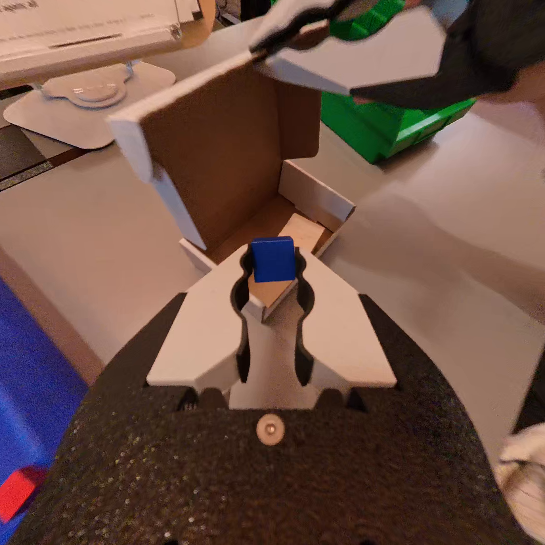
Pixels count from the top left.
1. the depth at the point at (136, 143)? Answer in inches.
It's about 4.7 inches away.
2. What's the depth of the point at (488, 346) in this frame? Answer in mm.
About 252 millimetres from the camera.
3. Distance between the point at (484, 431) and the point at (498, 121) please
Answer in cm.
Estimated: 55.6 centimetres.
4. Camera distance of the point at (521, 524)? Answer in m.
The point at (521, 524) sits about 0.203 metres away.
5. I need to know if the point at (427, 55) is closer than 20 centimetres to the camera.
yes
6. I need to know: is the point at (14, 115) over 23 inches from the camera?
no
